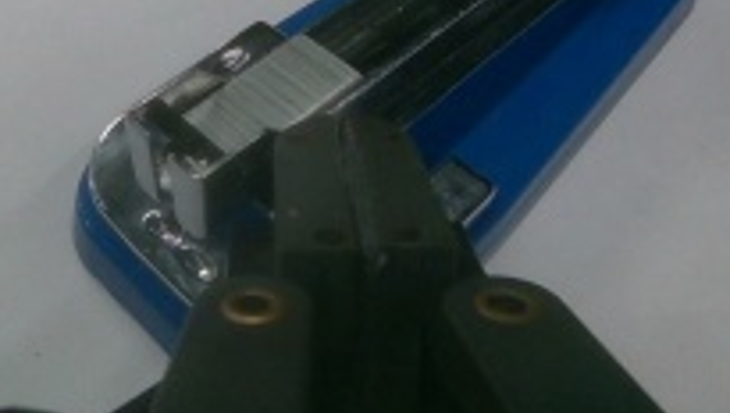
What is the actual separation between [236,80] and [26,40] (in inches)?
3.20

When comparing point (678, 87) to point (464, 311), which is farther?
point (678, 87)

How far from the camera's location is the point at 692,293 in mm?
136

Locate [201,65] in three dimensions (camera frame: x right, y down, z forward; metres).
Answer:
(-0.023, -0.020, 0.107)

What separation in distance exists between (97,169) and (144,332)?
0.03 meters

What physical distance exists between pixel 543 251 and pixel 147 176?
0.07m

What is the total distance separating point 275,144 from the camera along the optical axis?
8.6 centimetres

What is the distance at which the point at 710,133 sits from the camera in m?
0.16

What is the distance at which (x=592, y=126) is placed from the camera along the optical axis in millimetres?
154

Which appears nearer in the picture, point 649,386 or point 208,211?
point 208,211

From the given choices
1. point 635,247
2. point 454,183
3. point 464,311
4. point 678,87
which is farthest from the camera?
point 678,87

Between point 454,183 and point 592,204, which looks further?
point 592,204

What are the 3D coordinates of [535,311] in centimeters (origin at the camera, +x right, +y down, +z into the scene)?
(1.5, 0.9, 7.4)

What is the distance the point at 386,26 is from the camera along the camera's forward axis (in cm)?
11.9

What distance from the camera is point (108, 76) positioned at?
0.15 m

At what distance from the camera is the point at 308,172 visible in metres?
0.09

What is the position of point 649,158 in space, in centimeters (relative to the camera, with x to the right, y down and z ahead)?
(5.2, -0.9, 15.1)

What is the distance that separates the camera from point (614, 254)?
139 mm

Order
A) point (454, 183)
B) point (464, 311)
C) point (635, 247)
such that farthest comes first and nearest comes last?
1. point (635, 247)
2. point (454, 183)
3. point (464, 311)

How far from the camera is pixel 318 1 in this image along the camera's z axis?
0.486 feet

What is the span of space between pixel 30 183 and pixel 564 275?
94 mm

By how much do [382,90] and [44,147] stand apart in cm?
6.8

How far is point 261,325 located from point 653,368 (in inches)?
3.18
